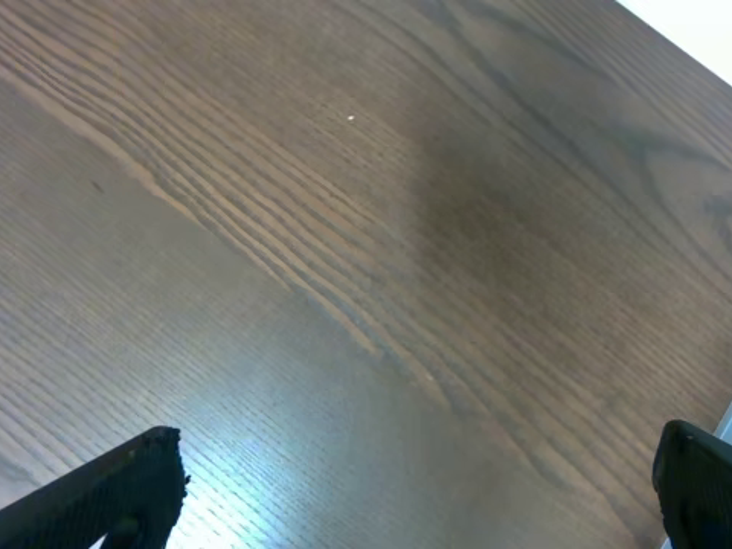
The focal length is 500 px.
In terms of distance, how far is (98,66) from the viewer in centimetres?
37.1

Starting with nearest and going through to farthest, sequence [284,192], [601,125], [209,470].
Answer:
[209,470] → [284,192] → [601,125]

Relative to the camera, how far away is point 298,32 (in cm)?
38.5

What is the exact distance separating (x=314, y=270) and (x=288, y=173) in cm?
7.5

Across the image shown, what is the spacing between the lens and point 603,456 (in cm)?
34.9

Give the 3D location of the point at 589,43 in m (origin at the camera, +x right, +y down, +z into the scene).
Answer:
(0.188, -0.195, 0.400)

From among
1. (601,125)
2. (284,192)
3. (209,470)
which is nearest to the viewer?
(209,470)

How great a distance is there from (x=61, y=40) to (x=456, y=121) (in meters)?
0.292

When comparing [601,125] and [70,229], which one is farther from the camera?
[601,125]

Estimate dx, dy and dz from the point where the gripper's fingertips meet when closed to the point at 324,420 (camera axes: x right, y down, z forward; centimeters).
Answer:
(-3.5, 6.6, 24.7)

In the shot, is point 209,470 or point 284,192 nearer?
point 209,470

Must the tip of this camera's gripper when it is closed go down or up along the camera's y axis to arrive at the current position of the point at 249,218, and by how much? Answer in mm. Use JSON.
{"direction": "up", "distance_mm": 74}

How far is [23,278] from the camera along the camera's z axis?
34.5cm

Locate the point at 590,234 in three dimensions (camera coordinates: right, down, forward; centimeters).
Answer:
(17.7, -3.2, 37.4)

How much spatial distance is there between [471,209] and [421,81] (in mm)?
109

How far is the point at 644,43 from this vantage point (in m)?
0.403

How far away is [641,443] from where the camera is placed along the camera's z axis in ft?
1.154

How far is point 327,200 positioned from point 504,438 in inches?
8.43

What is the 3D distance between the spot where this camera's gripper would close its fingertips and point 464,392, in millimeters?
268

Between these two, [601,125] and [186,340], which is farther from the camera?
[601,125]

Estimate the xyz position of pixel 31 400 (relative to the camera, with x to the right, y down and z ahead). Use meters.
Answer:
(-0.213, 0.081, 0.334)

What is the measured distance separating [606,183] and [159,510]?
388mm

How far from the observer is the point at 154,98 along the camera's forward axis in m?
0.370

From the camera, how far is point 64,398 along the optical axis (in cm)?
33.5

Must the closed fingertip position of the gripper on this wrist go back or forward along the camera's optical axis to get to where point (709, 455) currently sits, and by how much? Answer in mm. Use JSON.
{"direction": "back", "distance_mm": 21}

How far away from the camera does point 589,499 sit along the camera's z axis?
34.4 cm

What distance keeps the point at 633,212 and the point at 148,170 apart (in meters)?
0.368
